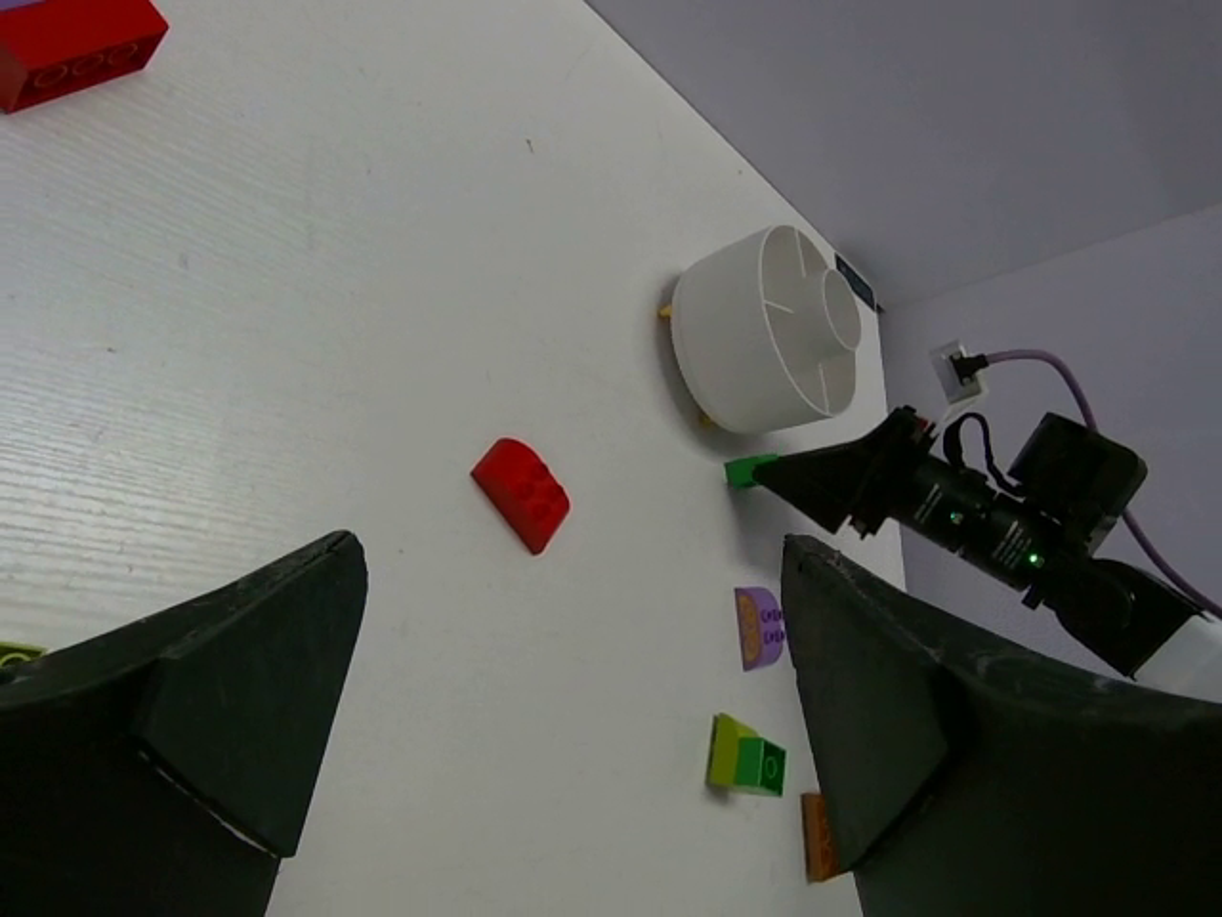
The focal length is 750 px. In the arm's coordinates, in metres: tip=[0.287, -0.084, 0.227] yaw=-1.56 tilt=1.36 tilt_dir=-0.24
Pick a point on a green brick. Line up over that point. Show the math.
Green brick: pixel (760, 759)
Spot straight below the gripper: (157, 640)
Error right in the picture ≈ 0.369 m
Error up in the picture ≈ -0.044 m
Picture right, in the arm's axes = (cos(yaw), sin(yaw)) = (cos(-1.56), sin(-1.56)) = (0.011, -1.000)
Picture up, in the arm's axes = (-sin(yaw), cos(yaw)) = (1.000, 0.011)
Move = error right × picture right + error up × picture up = 0.369 × (0.011, -1.000) + (-0.044) × (1.000, 0.011) = (-0.040, -0.369) m
Goal = tip + move = (0.287, -0.084) + (-0.040, -0.369) = (0.247, -0.453) m
Length of the move = √((-0.040)² + (-0.369)²) = 0.371 m
Lined up before the move (within 0.02 m)? 0.371 ≥ 0.02, so no
